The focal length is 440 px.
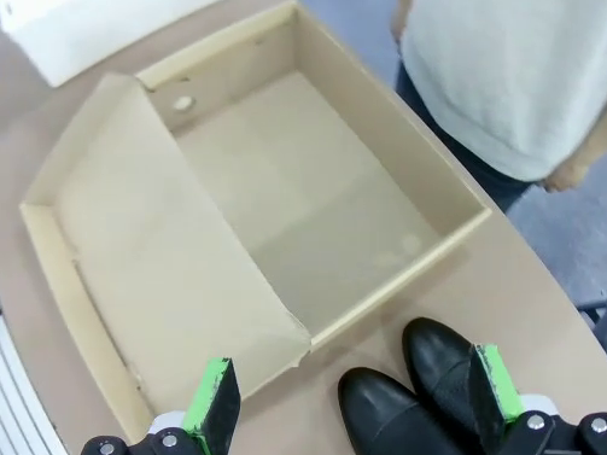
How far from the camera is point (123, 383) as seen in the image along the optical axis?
428 mm

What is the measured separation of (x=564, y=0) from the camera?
0.364 m

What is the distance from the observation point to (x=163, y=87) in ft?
1.511

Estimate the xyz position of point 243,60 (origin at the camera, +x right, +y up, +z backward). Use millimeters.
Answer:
(-74, 202, -503)

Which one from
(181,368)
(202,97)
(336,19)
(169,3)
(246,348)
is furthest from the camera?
(336,19)

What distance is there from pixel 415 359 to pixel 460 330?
0.079 metres

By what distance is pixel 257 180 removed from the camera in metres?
0.522

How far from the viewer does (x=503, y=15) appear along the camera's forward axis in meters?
0.440

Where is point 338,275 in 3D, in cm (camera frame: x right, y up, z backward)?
(3.9, -5.4, -48.4)

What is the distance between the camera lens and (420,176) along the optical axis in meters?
0.463

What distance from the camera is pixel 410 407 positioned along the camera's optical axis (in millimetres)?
397

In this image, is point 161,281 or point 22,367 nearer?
point 161,281

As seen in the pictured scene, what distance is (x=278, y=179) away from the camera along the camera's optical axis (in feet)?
1.713

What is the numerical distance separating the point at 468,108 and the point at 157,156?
1.437ft

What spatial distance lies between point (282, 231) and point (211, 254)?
13.9 cm

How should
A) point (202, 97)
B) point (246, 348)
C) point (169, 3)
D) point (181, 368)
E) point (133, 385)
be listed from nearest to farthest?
point (246, 348) → point (181, 368) → point (133, 385) → point (202, 97) → point (169, 3)

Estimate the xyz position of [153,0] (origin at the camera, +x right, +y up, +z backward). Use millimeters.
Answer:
(-221, 329, -553)

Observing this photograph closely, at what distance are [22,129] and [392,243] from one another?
1.809 ft

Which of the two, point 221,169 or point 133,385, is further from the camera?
point 221,169

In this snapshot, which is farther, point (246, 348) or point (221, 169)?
point (221, 169)

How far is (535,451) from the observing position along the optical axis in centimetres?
7.6

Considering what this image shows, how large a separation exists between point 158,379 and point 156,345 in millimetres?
39

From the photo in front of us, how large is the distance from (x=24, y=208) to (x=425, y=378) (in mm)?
499
